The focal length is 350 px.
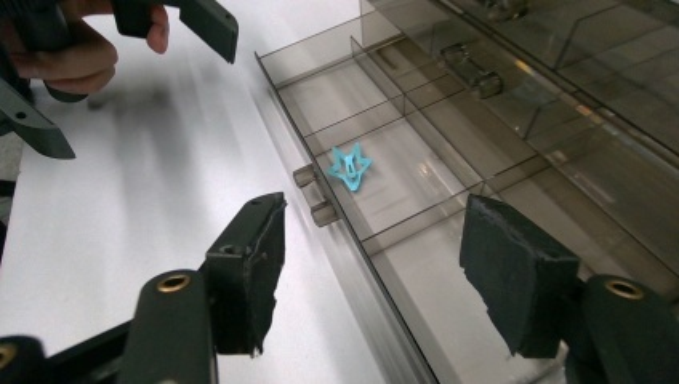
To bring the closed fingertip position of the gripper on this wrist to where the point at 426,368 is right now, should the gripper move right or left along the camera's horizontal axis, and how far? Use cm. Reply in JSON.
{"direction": "right", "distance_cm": 1.9}

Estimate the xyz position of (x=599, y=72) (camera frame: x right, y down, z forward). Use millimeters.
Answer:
(80, -37, 105)

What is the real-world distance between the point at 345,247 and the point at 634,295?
0.395 feet

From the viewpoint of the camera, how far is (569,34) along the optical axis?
4.31 inches

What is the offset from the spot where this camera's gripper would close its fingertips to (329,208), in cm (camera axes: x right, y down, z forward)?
(-1.3, -0.1, 4.9)

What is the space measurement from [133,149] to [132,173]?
0.071 feet

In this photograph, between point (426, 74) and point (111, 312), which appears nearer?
point (111, 312)

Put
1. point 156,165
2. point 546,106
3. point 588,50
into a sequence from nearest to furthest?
point 588,50, point 546,106, point 156,165

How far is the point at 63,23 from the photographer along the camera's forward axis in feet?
0.635

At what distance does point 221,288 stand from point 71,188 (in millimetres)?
216

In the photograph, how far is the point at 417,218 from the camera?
6.63 inches

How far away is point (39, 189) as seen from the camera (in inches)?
8.76

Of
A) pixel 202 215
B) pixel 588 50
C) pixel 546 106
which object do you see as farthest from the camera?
pixel 202 215

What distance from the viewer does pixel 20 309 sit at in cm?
17.5

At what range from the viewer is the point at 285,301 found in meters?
0.158

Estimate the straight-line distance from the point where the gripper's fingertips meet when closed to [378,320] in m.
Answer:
0.059

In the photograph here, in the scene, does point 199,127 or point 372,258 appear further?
point 199,127

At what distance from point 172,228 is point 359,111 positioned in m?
0.131

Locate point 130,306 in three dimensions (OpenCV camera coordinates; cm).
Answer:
(-10.1, 5.5, 16.8)

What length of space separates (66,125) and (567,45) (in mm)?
313

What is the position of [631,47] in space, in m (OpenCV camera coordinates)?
(0.080, -0.040, 0.095)

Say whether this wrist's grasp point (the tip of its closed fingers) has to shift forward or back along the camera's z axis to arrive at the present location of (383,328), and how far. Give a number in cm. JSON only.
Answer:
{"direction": "forward", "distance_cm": 3.3}

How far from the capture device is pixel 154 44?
0.665 feet

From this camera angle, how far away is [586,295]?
60mm

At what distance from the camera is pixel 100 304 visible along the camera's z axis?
0.170 m

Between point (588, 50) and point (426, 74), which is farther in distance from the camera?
point (426, 74)

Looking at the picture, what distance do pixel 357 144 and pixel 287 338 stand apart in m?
0.110
